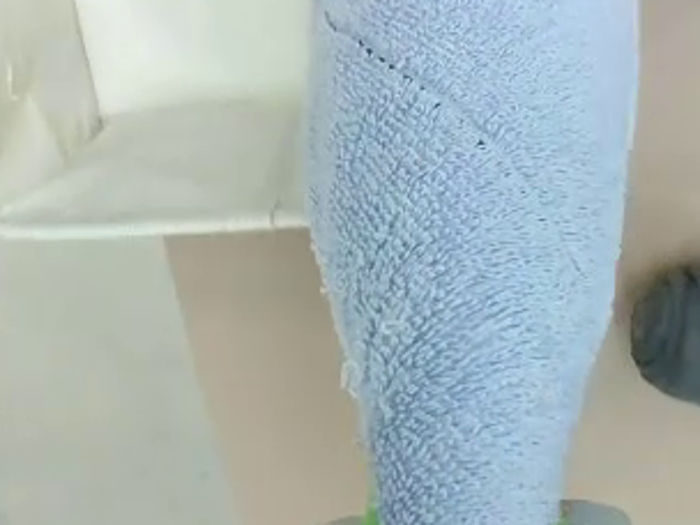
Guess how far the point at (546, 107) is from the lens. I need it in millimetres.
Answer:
120
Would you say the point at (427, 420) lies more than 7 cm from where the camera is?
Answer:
yes
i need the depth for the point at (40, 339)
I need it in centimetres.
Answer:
164.4
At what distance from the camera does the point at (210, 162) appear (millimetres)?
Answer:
367
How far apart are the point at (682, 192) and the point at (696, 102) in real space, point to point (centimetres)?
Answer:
5.3
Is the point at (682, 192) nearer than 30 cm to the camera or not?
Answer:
no
